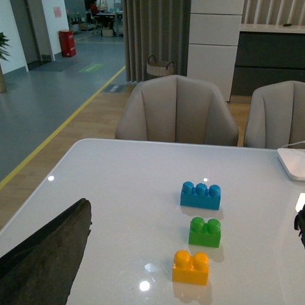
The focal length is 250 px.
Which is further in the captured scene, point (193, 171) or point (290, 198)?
point (193, 171)

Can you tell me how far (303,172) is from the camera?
0.713 m

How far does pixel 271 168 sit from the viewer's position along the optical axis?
0.765 m

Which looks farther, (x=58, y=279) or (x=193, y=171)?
(x=193, y=171)

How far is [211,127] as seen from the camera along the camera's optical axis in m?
0.988

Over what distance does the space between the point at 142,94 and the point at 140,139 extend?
17.9 cm

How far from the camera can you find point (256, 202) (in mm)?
630

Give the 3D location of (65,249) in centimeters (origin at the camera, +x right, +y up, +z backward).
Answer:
(-2.7, -3.1, -8.1)

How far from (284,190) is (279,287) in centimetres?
31.2

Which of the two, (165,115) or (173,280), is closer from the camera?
(173,280)

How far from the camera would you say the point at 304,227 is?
3.57 inches

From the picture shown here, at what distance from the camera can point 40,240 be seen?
75mm

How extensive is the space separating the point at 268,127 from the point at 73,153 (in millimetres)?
738

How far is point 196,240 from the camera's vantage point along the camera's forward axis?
505mm

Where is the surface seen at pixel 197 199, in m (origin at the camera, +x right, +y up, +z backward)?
(0.107, -0.113, -0.598)

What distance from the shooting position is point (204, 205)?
603 mm

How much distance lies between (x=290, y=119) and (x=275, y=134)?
0.313ft
